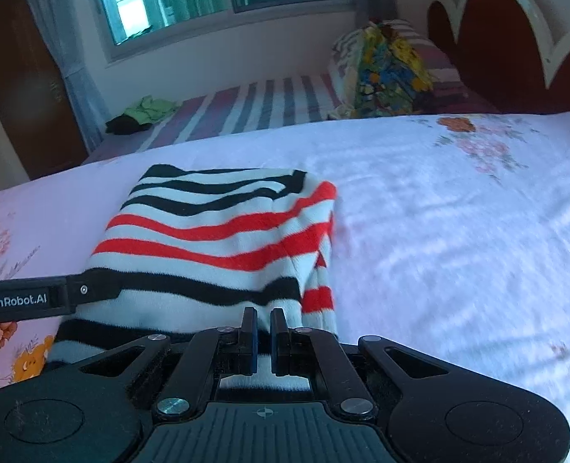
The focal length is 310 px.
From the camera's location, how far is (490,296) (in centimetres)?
20.2

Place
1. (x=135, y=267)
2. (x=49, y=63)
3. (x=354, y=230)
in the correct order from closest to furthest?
1. (x=135, y=267)
2. (x=354, y=230)
3. (x=49, y=63)

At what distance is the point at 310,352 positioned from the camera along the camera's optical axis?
87 millimetres

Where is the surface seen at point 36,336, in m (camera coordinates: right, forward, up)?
(-0.250, 0.226, -0.107)

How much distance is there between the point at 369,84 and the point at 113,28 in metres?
1.620

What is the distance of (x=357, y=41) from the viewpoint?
1157mm

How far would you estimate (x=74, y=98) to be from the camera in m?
1.495

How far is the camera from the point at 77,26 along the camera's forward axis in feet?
4.258

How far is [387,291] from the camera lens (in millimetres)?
229

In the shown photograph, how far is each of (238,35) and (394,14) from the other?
0.901m

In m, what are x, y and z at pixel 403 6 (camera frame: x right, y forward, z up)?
(0.699, 1.321, 1.260)

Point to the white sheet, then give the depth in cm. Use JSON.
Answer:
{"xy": [454, 223], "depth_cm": 26.3}

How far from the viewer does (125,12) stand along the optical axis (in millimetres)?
1427

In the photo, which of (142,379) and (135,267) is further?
(135,267)

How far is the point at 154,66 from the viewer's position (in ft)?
5.150

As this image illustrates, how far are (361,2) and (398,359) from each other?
184.0cm

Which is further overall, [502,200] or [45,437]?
[502,200]

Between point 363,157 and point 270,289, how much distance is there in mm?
242
